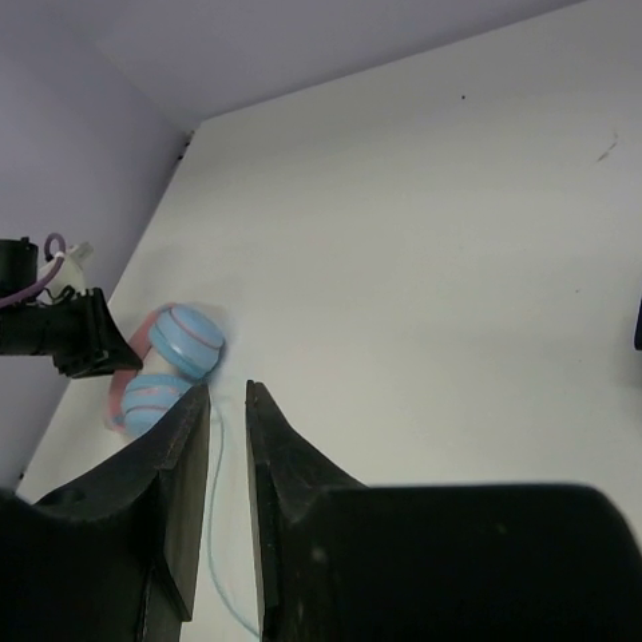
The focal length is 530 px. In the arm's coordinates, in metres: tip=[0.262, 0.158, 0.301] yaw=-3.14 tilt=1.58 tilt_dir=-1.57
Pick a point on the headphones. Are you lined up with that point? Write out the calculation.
Headphones: at (179, 344)
Spot straight below the gripper: (533, 587)
Offset right in the image ≈ -0.246 m
Offset up in the image ≈ 0.261 m
Image right, in the arm's axes = (cos(yaw), sin(yaw)) = (cos(-3.14), sin(-3.14)) = (-1.000, -0.002)
Image up, in the arm's axes = (-sin(yaw), cos(yaw)) = (0.002, -1.000)
Move = offset right × image right + offset up × image up = -0.246 × (-1.000, -0.002) + 0.261 × (0.002, -1.000) = (0.247, -0.261) m
Goal = tip + move = (0.262, 0.158) + (0.247, -0.261) = (0.509, -0.103) m
Distance to move = √(0.247² + (-0.261)²) = 0.359 m
Lined up (within 0.02 m)? 0.359 ≥ 0.02, so no
